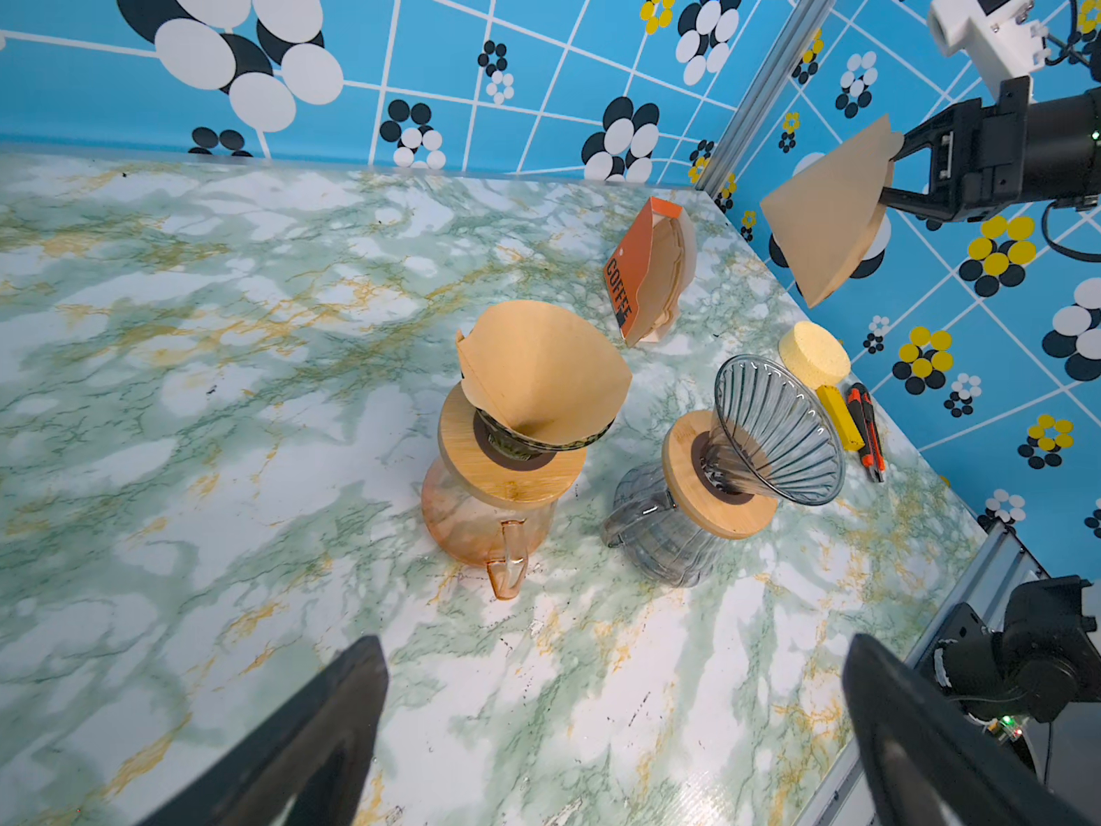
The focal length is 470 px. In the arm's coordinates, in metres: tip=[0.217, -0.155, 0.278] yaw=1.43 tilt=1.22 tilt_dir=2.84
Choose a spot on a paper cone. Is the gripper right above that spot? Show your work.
Paper cone: pixel (543, 368)
Spot straight below the gripper: (425, 774)
Error right in the picture ≈ 0.010 m
Error up in the picture ≈ 0.191 m
Picture right, in the arm's axes = (cos(yaw), sin(yaw)) = (cos(1.43), sin(1.43)) = (0.140, 0.990)
Picture up, in the arm's axes = (-sin(yaw), cos(yaw)) = (-0.990, 0.140)
Move = error right * picture right + error up * picture up = 0.010 * (0.140, 0.990) + 0.191 * (-0.990, 0.140) = (-0.188, 0.037) m
Goal = tip + move = (0.217, -0.155) + (-0.188, 0.037) = (0.029, -0.118) m
Length of the move = sqrt((-0.188)^2 + 0.037^2) = 0.192 m
Lined up (within 0.02 m)? 0.192 >= 0.02, so no
